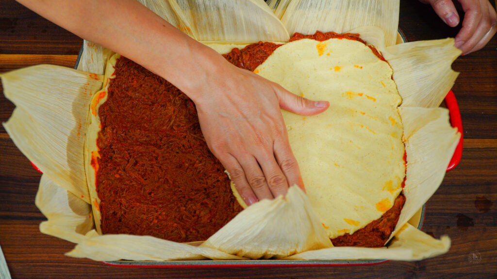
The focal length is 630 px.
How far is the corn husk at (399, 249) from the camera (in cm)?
58.9
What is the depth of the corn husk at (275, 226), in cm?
59.0
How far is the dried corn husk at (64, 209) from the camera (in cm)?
61.7
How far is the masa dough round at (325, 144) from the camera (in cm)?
66.1
